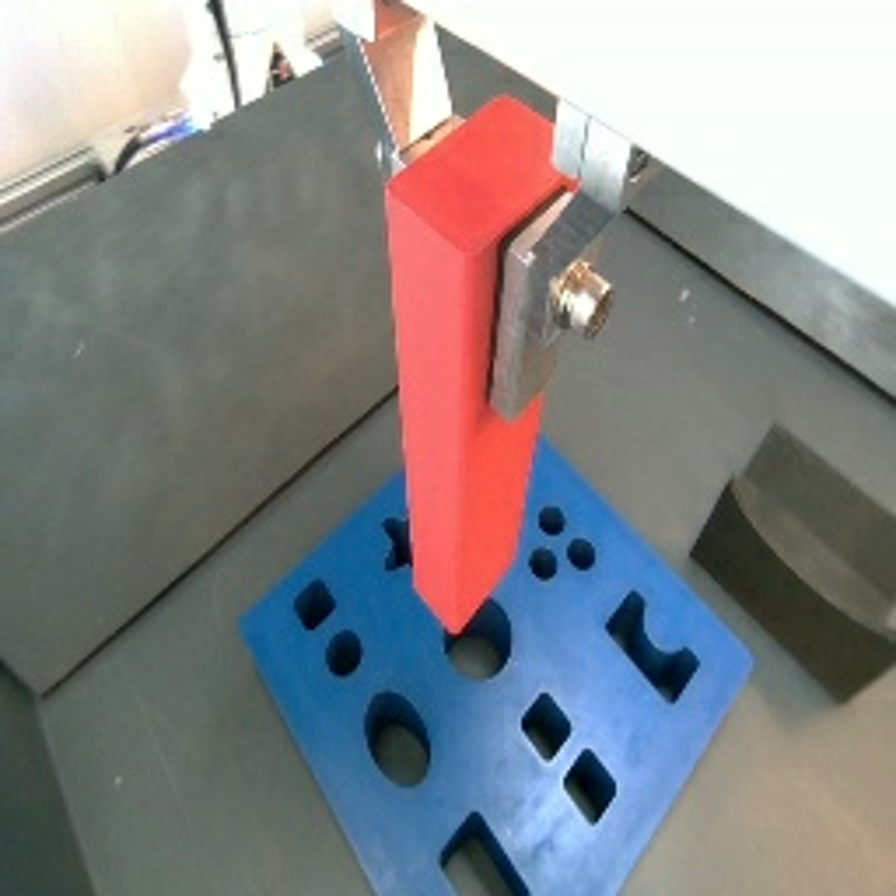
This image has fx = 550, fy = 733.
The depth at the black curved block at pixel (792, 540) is 41.9 centimeters.
